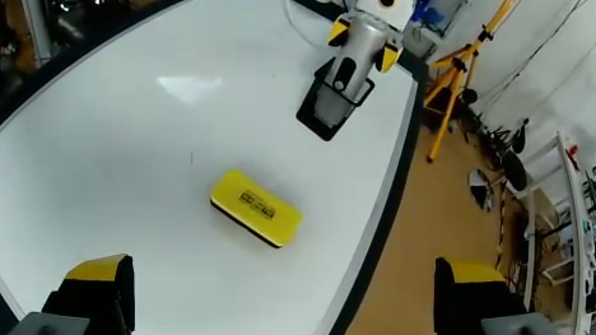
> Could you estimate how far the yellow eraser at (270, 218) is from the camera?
Estimated at 30.5cm.
